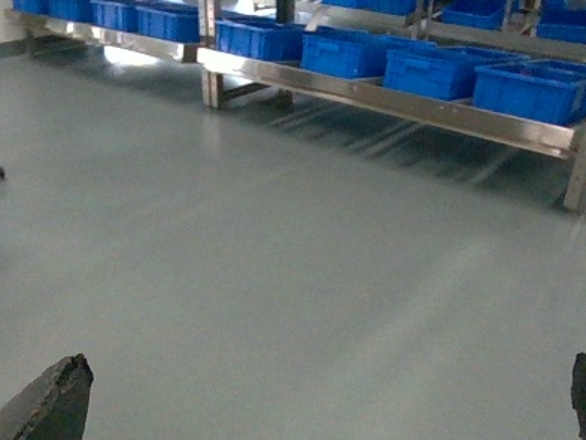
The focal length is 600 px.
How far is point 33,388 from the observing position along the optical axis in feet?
0.282

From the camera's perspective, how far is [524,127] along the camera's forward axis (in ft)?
7.336

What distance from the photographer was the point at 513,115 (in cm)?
225.7

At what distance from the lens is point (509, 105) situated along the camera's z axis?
225.7cm

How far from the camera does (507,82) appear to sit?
2.236 metres

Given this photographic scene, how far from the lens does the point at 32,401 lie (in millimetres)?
83

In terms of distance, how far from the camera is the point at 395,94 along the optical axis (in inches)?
98.92

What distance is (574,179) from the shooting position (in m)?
2.323

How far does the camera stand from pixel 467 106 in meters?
2.338
